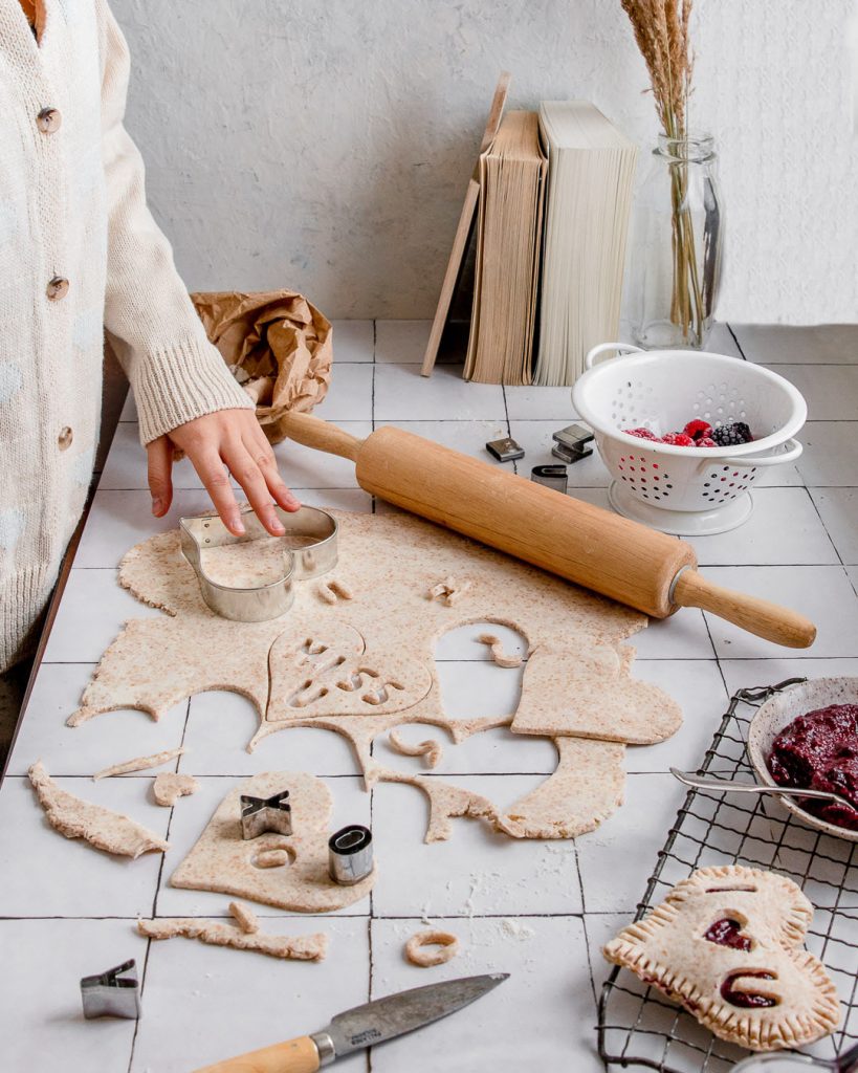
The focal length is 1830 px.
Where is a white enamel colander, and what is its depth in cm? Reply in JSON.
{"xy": [671, 409], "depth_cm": 124.4}
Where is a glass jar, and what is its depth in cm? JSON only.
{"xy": [676, 244], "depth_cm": 134.6}
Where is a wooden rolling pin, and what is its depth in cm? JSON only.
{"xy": [543, 529], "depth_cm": 111.8}
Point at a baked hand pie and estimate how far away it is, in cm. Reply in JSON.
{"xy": [735, 957], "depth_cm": 85.1}
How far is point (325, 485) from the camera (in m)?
1.24
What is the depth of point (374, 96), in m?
1.40
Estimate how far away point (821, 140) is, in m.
1.42
